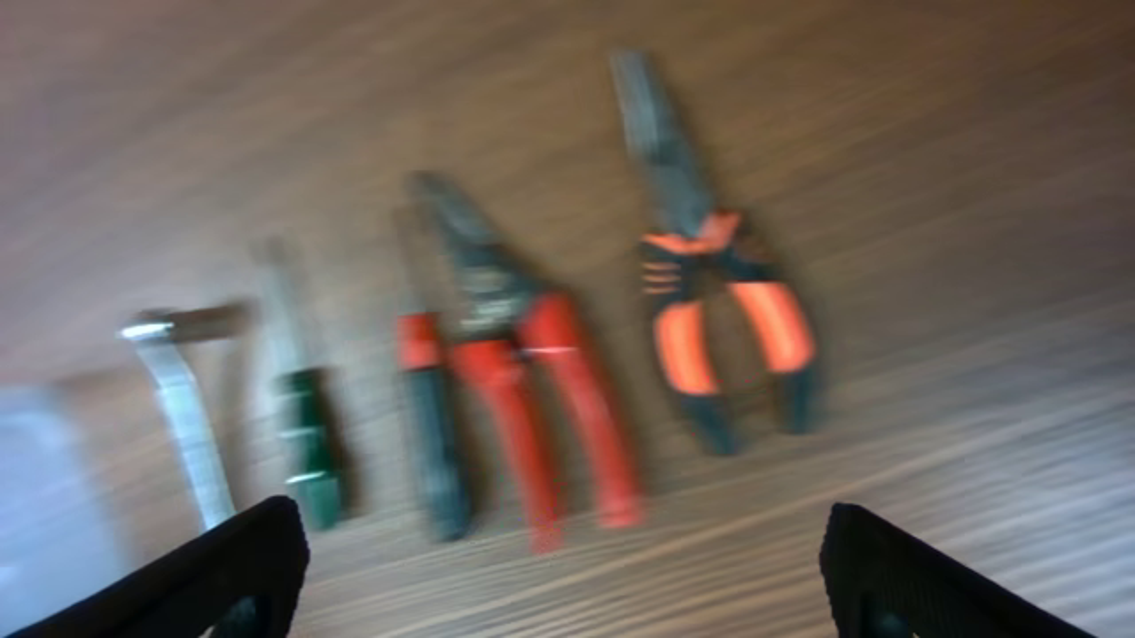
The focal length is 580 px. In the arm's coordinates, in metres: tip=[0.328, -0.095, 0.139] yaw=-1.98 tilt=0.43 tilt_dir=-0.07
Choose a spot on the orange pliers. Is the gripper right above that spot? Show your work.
Orange pliers: pixel (696, 245)
Where the gripper would land: (618, 393)
Error right in the picture: about 0.030 m
Error up in the picture: about 0.060 m
Picture right, in the arm's axes = (cos(yaw), sin(yaw)) = (cos(-1.98), sin(-1.98)) = (-0.398, -0.917)
Picture up, in the arm's axes = (-sin(yaw), cos(yaw)) = (0.917, -0.398)
Move = error right * picture right + error up * picture up = 0.030 * (-0.398, -0.917) + 0.060 * (0.917, -0.398) = (0.043, -0.051) m
New position = tip + move = (0.328, -0.095) + (0.043, -0.051) = (0.371, -0.146) m
Length of the move = sqrt(0.043^2 + (-0.051)^2) = 0.067 m
Lined up (within 0.02 m)? 0.067 >= 0.02, so no
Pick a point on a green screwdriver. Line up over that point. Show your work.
Green screwdriver: pixel (305, 406)
Where the gripper would land: (618, 393)
Error right in the picture: about -0.140 m
Error up in the picture: about -0.011 m
Picture right, in the arm's axes = (cos(yaw), sin(yaw)) = (cos(-1.98), sin(-1.98)) = (-0.398, -0.917)
Picture up, in the arm's axes = (-sin(yaw), cos(yaw)) = (0.917, -0.398)
Move = error right * picture right + error up * picture up = -0.140 * (-0.398, -0.917) + (-0.011) * (0.917, -0.398) = (0.046, 0.133) m
New position = tip + move = (0.328, -0.095) + (0.046, 0.133) = (0.374, 0.038) m
Length of the move = sqrt(0.046^2 + 0.133^2) = 0.141 m
Lined up to begin with (within 0.02 m)? 0.141 >= 0.02, so no
